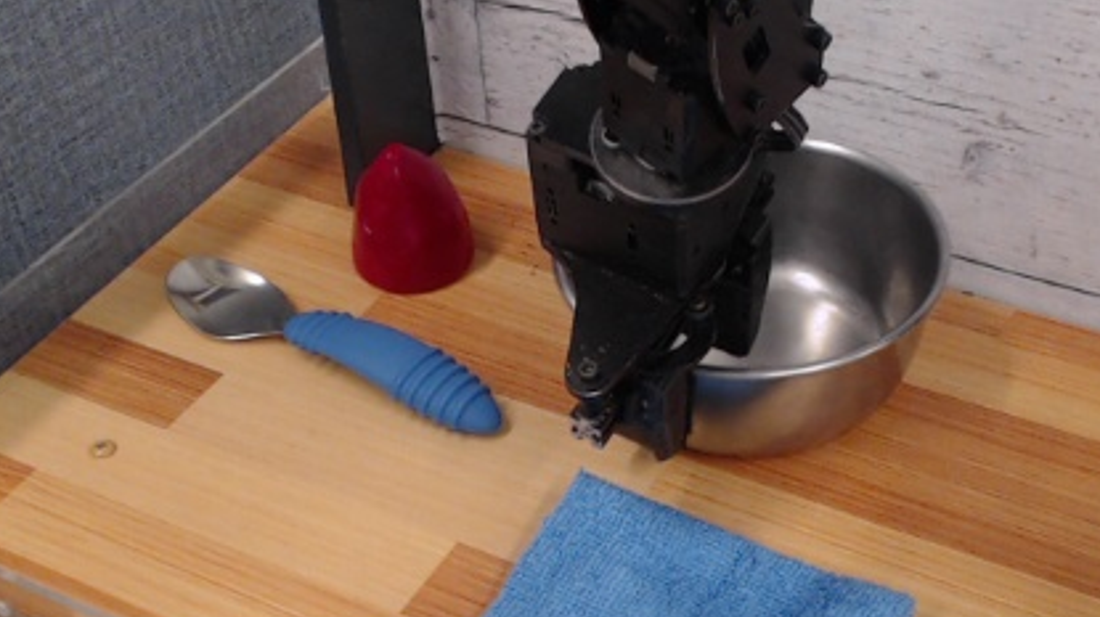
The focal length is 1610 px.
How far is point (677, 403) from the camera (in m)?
0.44
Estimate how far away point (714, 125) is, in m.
0.38
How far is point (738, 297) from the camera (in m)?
0.47
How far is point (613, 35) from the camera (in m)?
0.37
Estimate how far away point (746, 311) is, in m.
0.48
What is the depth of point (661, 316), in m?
0.42
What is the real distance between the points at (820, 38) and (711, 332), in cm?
13.5
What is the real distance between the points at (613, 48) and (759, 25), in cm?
3.7
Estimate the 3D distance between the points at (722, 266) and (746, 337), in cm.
6.1
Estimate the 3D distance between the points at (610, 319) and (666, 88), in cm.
7.7
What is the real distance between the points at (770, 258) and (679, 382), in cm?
5.5
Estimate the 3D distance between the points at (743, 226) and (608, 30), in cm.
10.0
